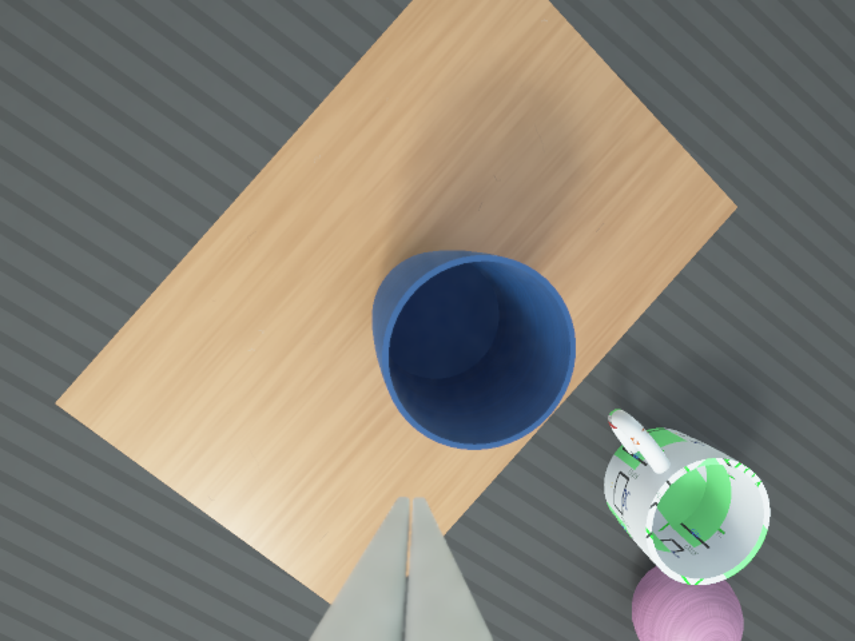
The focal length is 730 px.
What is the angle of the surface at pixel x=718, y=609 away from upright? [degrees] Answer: 53
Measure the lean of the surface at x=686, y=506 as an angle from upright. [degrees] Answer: 89
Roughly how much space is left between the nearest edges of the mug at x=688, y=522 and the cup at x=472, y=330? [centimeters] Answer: 7
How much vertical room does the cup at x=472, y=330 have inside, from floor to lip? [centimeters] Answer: 10
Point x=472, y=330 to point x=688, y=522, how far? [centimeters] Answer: 19
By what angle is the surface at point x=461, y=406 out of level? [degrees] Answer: 87
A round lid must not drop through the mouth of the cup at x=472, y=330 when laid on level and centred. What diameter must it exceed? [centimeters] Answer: 8
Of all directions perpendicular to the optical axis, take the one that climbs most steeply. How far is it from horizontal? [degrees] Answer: 14
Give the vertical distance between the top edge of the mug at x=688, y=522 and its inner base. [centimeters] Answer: 5
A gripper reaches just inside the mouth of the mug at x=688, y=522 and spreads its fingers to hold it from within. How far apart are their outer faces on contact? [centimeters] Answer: 7
